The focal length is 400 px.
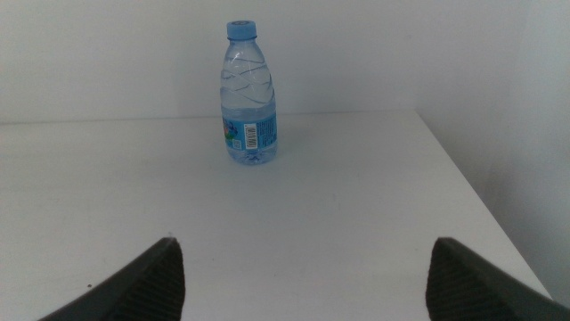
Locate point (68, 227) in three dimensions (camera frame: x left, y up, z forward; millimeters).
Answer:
(211, -65, 405)

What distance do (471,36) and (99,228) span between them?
21.70 inches

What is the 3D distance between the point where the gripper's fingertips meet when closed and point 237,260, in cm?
24.8

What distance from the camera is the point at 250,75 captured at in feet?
1.496

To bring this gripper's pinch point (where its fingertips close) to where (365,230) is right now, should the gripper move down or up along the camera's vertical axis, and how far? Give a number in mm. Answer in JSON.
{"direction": "down", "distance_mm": 33}

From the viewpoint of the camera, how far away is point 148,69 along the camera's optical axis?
1.965 feet

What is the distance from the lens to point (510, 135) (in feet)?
2.057

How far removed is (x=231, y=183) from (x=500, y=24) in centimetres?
44.7

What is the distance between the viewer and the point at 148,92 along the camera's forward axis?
617mm

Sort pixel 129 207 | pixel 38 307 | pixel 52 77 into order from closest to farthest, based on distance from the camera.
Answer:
pixel 38 307 < pixel 129 207 < pixel 52 77

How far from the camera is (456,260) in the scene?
101mm

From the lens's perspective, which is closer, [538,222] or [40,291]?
[40,291]

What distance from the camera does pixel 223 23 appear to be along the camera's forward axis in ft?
1.861

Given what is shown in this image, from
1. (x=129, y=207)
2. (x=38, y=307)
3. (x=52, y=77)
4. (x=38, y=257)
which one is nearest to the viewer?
(x=38, y=307)

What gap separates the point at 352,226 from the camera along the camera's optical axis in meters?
0.394

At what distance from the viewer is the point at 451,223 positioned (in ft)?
1.289

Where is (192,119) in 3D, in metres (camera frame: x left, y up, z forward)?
(0.138, 0.069, 0.640)

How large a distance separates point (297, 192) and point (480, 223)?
7.32 inches

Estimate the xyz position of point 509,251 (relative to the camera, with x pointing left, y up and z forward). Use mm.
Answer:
(-203, -78, 357)

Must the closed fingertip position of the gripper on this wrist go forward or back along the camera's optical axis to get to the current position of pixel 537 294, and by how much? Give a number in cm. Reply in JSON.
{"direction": "back", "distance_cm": 3.5}

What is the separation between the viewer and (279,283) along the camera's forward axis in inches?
13.09

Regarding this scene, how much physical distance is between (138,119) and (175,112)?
6.0 centimetres

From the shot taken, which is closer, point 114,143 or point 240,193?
point 240,193

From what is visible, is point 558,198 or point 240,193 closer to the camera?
point 240,193

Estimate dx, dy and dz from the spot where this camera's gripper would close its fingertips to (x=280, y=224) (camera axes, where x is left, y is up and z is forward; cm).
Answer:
(0.7, -2.9, 28.1)

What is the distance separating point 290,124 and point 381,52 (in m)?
0.170

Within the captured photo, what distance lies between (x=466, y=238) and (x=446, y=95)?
1.059ft
